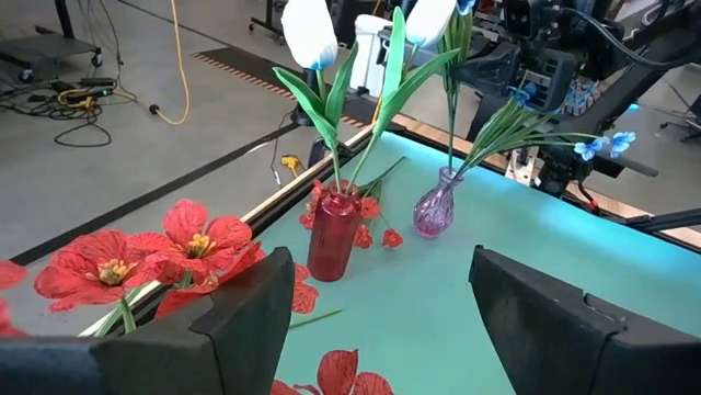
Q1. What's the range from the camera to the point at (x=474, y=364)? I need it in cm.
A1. roughly 40.0 centimetres

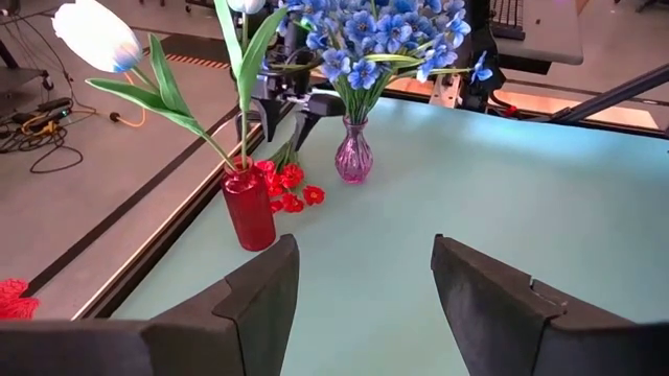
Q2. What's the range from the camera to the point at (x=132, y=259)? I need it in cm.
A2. roughly 43.7 centimetres

